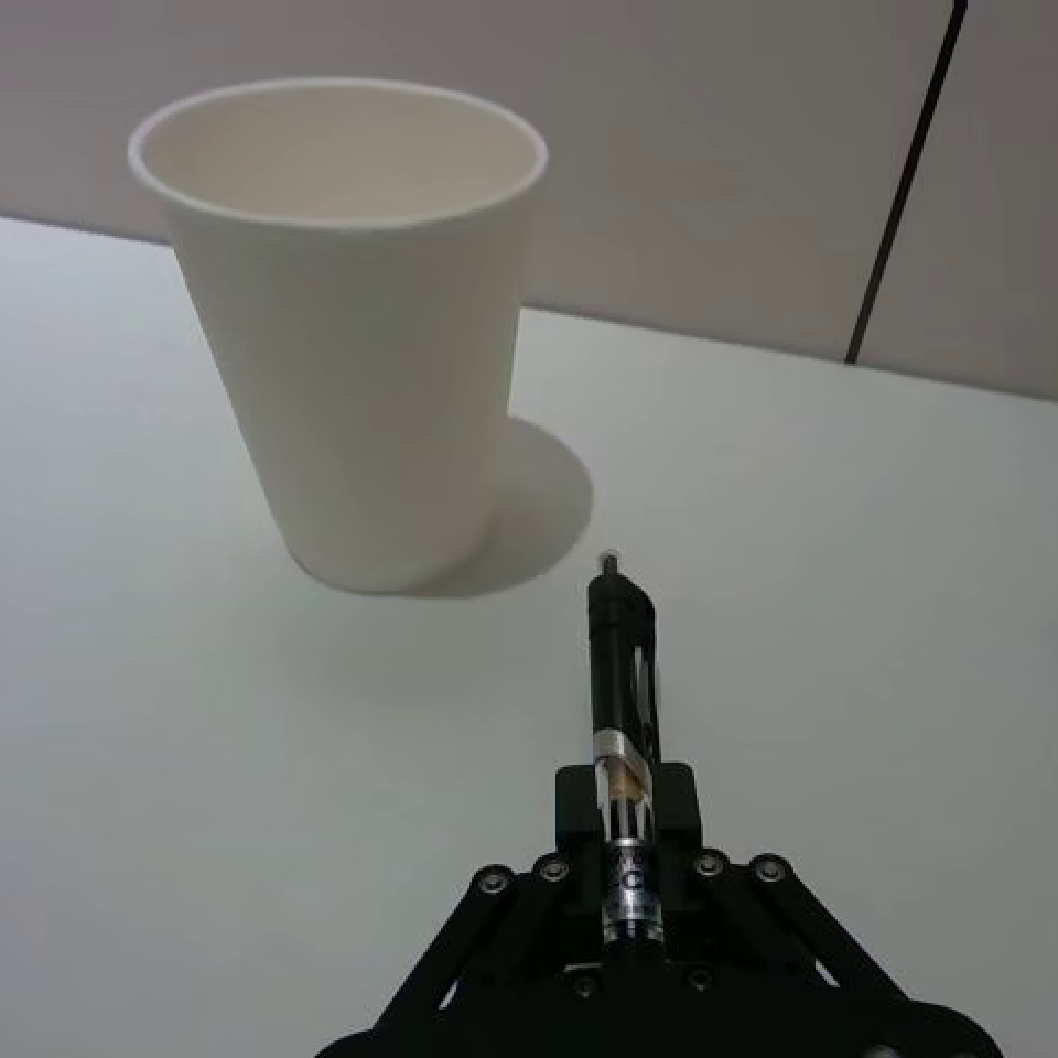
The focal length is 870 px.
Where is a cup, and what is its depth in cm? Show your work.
Location: (366, 468)
Endpoints: (307, 80), (489, 527)
Apparent size = sqrt((489 - 307)^2 + (527 - 80)^2) = 483 px
Real size: about 12.8 cm
Depth = focal length * real size / apparent size = 870 * 12.8 / 483 = 23.1 cm
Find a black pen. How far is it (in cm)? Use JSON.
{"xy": [620, 607], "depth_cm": 18.4}
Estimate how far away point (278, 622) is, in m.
0.245
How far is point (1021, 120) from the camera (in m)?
0.291
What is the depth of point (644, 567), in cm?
26.9
